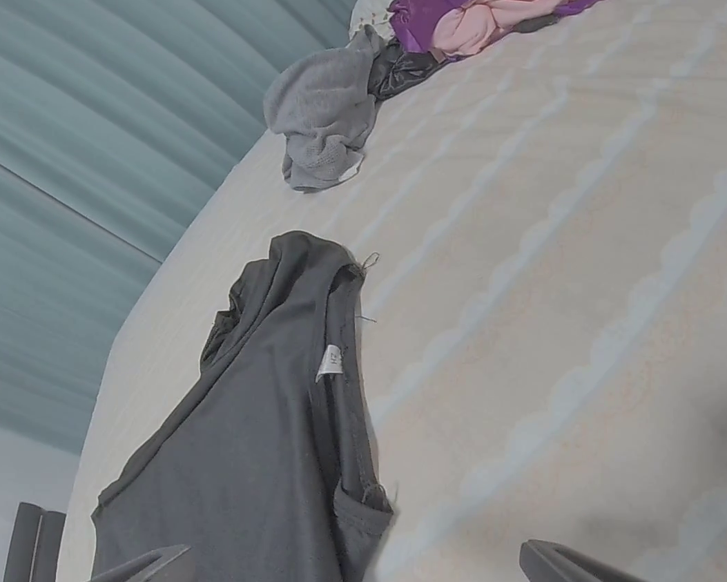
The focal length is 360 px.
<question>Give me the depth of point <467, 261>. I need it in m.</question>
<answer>Approximately 0.23 metres.</answer>
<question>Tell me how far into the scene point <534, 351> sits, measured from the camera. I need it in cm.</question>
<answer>Approximately 16 centimetres.</answer>
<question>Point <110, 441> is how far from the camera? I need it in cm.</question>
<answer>Approximately 60 centimetres.</answer>
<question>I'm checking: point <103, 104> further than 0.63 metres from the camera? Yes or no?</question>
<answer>Yes.</answer>
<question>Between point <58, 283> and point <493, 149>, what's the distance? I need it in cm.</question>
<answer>Approximately 195 centimetres.</answer>
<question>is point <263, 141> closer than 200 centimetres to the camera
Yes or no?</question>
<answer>Yes.</answer>
